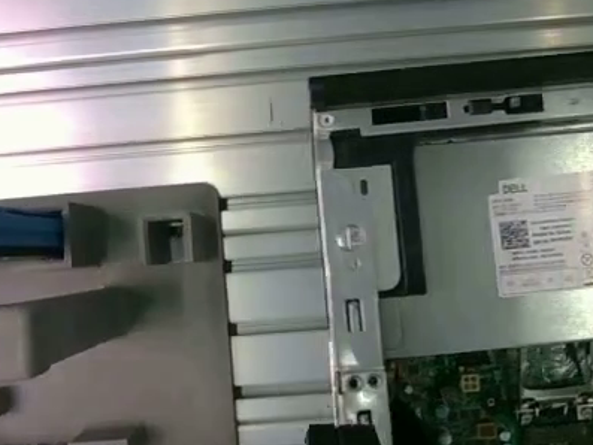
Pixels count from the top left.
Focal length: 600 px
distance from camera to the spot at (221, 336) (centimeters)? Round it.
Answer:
37 cm
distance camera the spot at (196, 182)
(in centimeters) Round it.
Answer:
38 cm
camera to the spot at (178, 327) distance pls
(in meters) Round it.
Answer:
0.37 m
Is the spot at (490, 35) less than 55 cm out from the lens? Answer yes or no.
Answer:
yes
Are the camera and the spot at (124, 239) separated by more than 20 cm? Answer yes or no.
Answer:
yes
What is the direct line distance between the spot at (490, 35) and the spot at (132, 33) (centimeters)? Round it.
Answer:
23 cm
